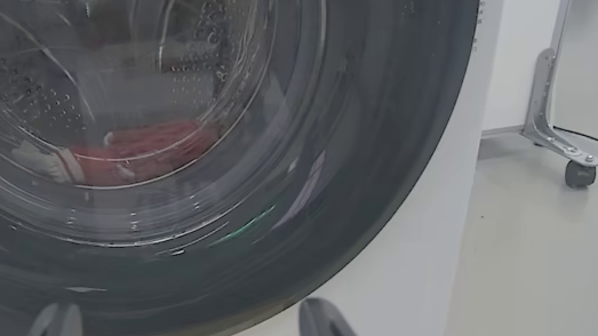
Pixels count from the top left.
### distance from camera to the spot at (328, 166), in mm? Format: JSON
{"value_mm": 411}

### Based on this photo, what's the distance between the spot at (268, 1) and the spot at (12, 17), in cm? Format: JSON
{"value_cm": 18.5}

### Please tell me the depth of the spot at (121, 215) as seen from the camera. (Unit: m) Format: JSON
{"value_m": 0.420}

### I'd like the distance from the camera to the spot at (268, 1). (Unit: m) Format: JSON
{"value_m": 0.420}

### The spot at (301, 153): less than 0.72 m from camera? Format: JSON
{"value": true}

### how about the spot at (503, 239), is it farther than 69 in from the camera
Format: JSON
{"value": false}

